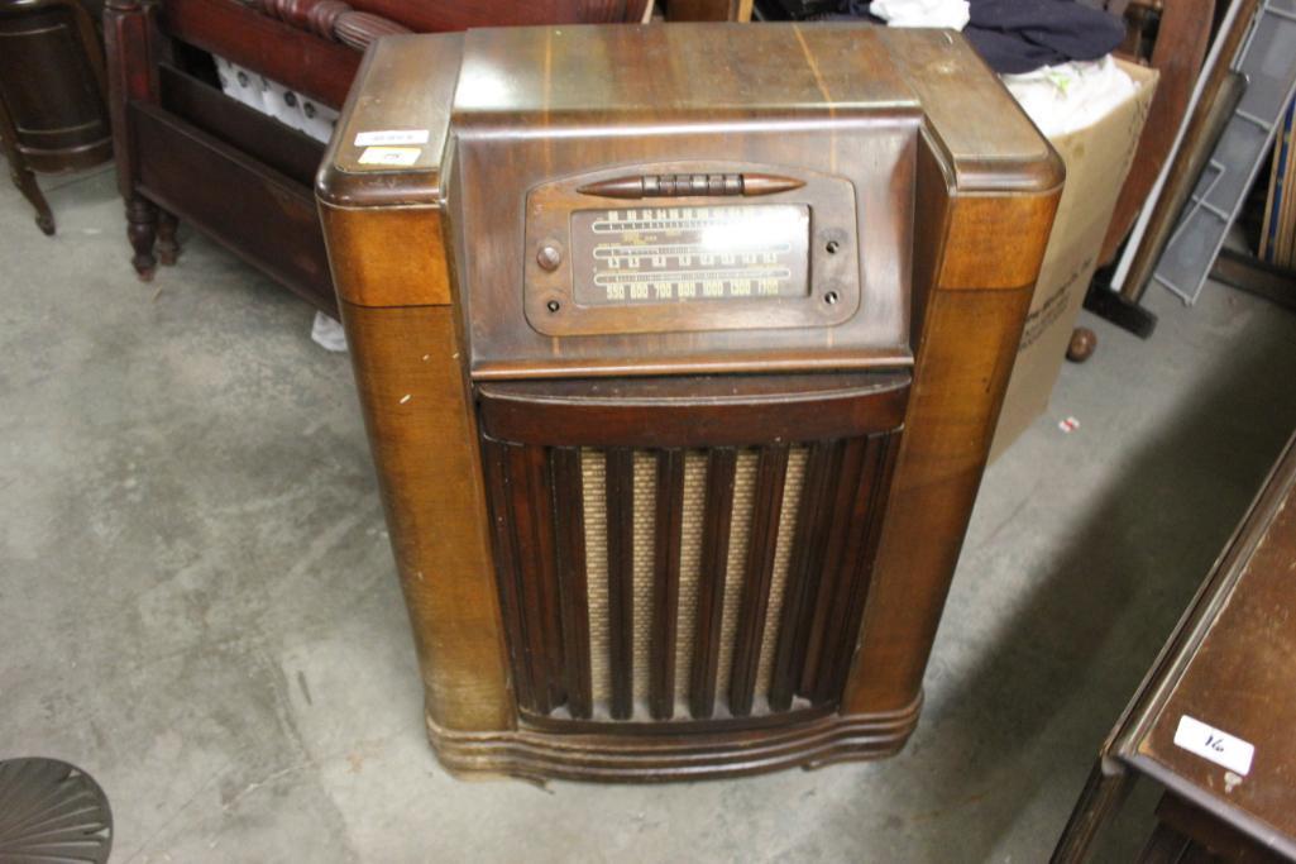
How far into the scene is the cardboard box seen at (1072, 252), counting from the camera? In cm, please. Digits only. 219.3
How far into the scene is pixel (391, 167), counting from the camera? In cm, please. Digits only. 139.4
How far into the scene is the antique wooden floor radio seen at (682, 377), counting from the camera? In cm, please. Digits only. 150.6
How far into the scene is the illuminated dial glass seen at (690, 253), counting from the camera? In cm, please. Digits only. 149.2
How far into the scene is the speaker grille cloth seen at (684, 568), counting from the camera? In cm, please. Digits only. 171.3
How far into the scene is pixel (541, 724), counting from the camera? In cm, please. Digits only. 189.2
